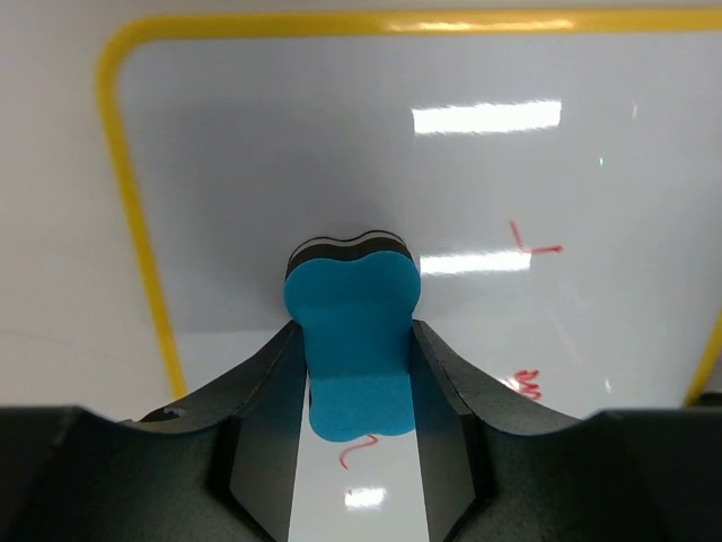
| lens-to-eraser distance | 132 mm. |
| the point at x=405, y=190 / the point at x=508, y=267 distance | 46 mm. |
